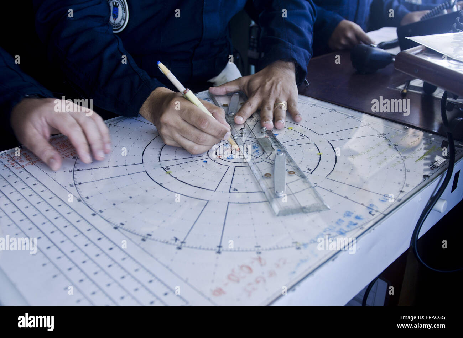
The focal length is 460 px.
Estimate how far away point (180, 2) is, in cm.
136.5
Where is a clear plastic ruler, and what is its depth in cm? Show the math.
Location: (268, 162)
Opposite edges: (217, 95), (307, 212)
Span in the image = √((307 − 217)² + (212 − 95)²) = 148 px
Actual span ≈ 31.0 cm
Distance from the camera = focal length × actual span / span in the image = 460 × 31.0 / 148 = 96.4 cm
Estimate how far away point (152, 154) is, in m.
1.04
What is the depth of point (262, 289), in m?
0.72
